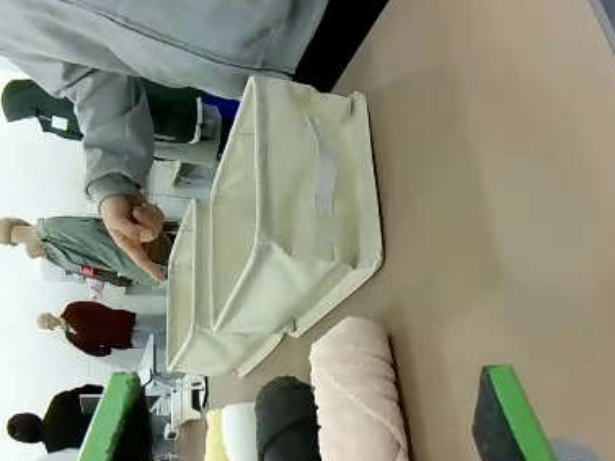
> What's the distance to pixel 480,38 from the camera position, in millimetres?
Relative to the camera, pixel 480,38 sits at a depth of 454 millimetres.
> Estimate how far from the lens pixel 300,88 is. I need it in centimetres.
Looking through the camera, pixel 300,88 is about 63.4 centimetres away.
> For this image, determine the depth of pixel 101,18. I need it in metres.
Relative to the camera, pixel 101,18 sits at a depth of 0.643 metres.
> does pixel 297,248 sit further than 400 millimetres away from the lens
Yep
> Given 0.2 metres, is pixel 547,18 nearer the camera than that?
Nope
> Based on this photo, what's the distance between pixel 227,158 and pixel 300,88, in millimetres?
Pixel 227,158 and pixel 300,88 are 201 millimetres apart.
